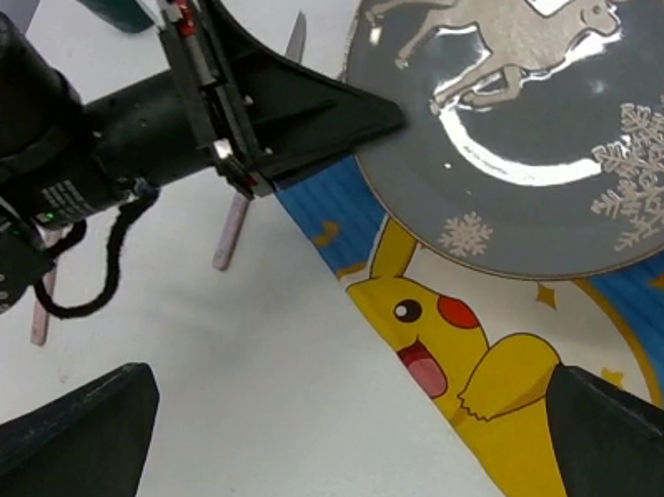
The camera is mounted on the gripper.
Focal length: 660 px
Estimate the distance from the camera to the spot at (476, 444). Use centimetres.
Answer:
38.9 cm
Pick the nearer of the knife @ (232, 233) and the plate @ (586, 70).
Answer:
The plate
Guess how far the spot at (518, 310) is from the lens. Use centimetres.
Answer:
40.4 cm
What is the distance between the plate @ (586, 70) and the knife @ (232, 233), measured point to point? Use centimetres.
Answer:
30.5 cm
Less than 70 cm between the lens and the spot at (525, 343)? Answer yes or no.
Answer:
Yes
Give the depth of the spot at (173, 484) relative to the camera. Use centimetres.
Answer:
49.1 cm
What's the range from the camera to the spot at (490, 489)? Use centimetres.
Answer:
38.0 cm
